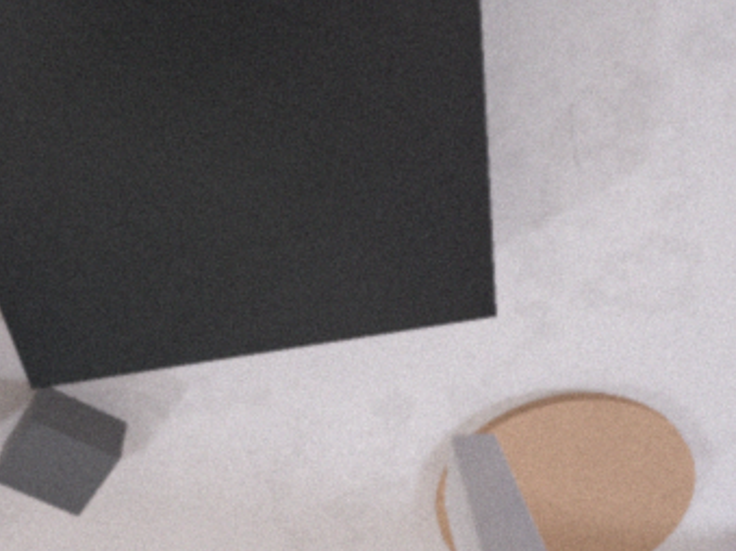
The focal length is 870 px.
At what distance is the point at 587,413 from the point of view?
11.35 inches

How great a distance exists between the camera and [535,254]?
0.261 meters

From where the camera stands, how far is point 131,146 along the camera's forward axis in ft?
0.650

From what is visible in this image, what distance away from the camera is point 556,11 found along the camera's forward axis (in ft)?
0.741

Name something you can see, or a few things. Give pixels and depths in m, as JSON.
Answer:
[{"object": "coaster", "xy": [593, 480], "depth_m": 0.304}, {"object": "block", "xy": [59, 452], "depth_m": 0.256}, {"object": "box", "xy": [183, 44], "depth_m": 0.188}]

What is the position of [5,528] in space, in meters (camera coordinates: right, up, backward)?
(-0.127, -0.089, -0.293)

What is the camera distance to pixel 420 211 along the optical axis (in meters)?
0.215

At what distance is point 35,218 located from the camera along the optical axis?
204mm

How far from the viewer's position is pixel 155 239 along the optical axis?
21.1cm

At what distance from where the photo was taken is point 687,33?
0.233 m

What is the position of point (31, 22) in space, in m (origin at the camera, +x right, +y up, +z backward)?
(-0.072, 0.054, -0.182)
